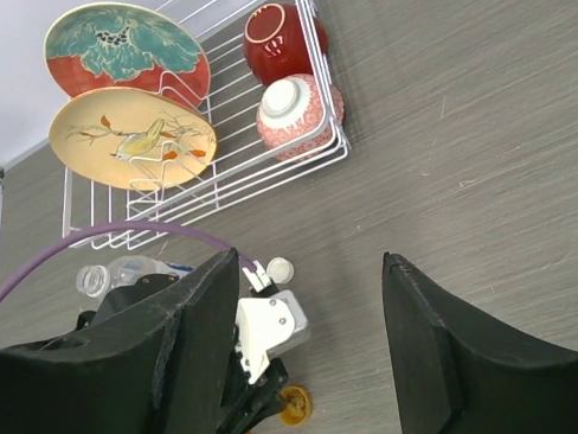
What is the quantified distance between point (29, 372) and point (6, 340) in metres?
0.933

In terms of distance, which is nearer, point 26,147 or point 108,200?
point 108,200

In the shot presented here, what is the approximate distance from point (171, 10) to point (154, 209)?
1.052 ft

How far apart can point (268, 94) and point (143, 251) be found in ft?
1.044

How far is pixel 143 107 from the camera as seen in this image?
1.861ft

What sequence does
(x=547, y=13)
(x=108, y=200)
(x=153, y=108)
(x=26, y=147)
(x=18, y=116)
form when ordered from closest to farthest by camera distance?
1. (x=547, y=13)
2. (x=153, y=108)
3. (x=108, y=200)
4. (x=18, y=116)
5. (x=26, y=147)

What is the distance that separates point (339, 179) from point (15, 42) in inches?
23.15

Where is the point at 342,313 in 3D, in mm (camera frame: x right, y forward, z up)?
(60, 516, -107)

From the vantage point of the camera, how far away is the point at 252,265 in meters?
0.396

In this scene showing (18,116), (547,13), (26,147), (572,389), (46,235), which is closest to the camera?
(572,389)

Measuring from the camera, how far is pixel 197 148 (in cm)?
63.9

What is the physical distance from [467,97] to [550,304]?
0.772 feet

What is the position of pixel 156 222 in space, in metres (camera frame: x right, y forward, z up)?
(-0.169, 0.608, -0.007)

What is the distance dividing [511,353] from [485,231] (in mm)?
422

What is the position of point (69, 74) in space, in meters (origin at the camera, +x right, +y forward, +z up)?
(-0.305, 0.654, 0.199)

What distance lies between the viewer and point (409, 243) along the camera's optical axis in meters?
0.496

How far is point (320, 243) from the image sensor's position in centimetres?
55.4

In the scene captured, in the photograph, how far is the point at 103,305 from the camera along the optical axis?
0.340 metres

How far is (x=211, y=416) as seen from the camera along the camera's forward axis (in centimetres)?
12.1

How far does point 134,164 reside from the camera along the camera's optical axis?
25.69 inches

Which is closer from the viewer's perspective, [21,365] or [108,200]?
[21,365]

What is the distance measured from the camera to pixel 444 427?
77mm

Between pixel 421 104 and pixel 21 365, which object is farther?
pixel 421 104
